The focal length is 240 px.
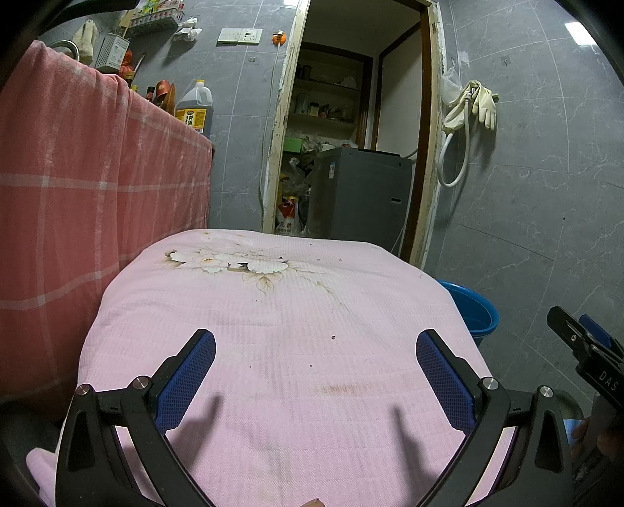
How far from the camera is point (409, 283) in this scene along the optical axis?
310 mm

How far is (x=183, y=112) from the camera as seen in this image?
1.980 feet

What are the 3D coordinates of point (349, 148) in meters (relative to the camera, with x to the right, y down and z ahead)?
(0.197, -0.624, 1.195)

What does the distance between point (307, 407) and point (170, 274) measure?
0.699ft

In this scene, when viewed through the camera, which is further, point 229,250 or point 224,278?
point 229,250

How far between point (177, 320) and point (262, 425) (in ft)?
0.391

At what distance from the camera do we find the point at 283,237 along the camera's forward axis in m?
0.497

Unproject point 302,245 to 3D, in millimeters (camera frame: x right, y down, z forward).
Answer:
(-21, -34, 460)

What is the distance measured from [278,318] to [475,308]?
0.550m

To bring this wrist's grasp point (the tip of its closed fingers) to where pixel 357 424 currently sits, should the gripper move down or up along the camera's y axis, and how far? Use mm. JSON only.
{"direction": "down", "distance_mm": 54}

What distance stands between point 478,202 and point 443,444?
103.3 centimetres

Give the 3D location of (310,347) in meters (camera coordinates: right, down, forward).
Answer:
(-0.002, 0.062, 0.169)

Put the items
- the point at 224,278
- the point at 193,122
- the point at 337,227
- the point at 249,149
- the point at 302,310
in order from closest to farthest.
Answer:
the point at 302,310 → the point at 224,278 → the point at 193,122 → the point at 249,149 → the point at 337,227

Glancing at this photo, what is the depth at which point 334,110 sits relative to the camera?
6.282ft

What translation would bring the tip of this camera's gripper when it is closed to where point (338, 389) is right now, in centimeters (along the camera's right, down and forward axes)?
(1.6, 4.4, 0.3)

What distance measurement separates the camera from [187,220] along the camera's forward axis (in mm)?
558

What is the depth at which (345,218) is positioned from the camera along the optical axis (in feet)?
4.341

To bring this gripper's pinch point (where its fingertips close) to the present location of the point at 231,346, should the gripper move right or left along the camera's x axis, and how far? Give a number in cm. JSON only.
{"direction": "left", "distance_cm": 6.0}

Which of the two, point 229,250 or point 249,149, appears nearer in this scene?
point 229,250

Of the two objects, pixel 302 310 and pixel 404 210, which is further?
pixel 404 210

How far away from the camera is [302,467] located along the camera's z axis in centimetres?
8.3

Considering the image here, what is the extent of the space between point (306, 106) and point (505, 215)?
1.894 m

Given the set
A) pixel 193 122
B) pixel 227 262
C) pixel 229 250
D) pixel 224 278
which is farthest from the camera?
pixel 193 122

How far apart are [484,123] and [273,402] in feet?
3.524

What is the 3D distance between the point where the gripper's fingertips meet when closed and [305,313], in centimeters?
7.7

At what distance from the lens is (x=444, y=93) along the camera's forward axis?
77.0 centimetres

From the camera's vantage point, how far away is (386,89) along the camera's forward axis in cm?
160.9
